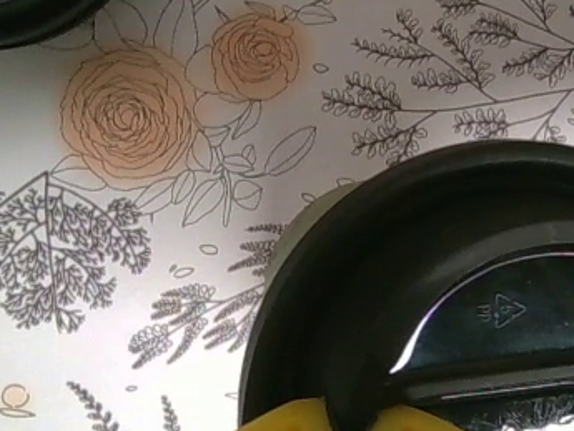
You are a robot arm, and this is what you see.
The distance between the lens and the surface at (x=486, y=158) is 9.9 centimeters.
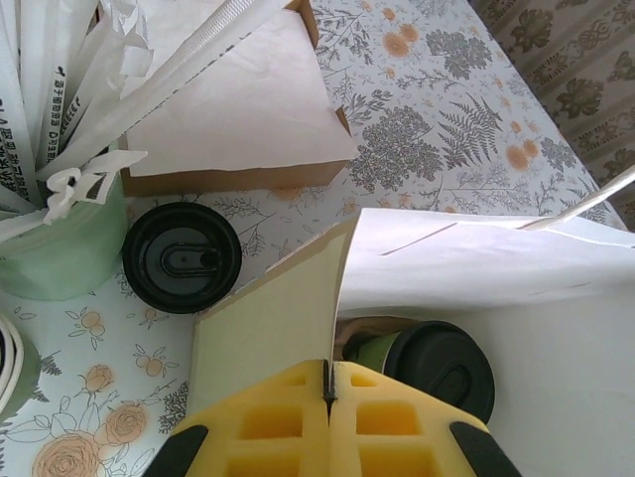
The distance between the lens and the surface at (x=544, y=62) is 65.8 centimeters.
